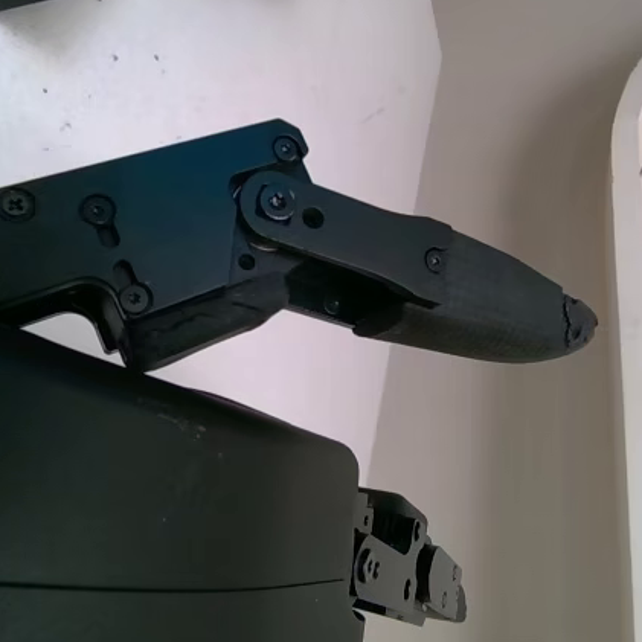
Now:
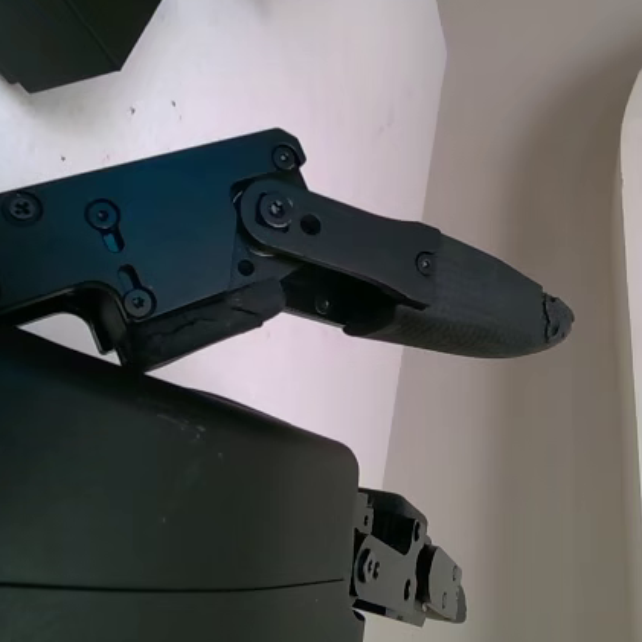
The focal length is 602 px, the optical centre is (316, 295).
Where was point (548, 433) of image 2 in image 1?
[538, 429]
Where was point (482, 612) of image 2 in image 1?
[476, 609]
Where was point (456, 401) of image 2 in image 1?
[447, 397]
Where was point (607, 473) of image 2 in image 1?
[597, 468]
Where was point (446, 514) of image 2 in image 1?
[434, 509]
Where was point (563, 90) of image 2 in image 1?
[557, 94]
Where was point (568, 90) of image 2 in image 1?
[562, 94]
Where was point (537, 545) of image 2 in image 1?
[525, 540]
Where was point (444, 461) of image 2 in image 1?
[433, 456]
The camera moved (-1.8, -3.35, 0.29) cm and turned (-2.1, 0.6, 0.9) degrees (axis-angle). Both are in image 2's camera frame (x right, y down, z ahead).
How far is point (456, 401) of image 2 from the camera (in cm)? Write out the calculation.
Same point in image 1: (447, 397)
Lens distortion: small
With the camera's turn undone = (447, 397) rotated by (2.1, -0.6, -0.9) degrees = (441, 372)
Shift in y = 372 - 401 = -29 px
Pixels from centre = 372 - 295 = 77 px
Depth = (focal length * move down - pixels from centre * move ahead) / shift = (602 * (-3.35) - 77 * 0.29) / (-29) = (-2016.7 - 22.33) / (-29) = -2039.03 / (-29) = 70.3 cm
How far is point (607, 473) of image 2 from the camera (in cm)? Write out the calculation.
Same point in image 1: (597, 468)
Lens distortion: small
With the camera's turn undone = (597, 468) rotated by (2.1, -0.6, -0.9) degrees = (589, 439)
Shift in y = 439 - 473 = -34 px
Pixels from centre = 439 - 295 = 144 px
Depth = (focal length * move down - pixels from centre * move ahead) / shift = (602 * (-3.35) - 144 * 0.29) / (-34) = (-2016.7 - 41.76) / (-34) = -2058.46 / (-34) = 60.5 cm
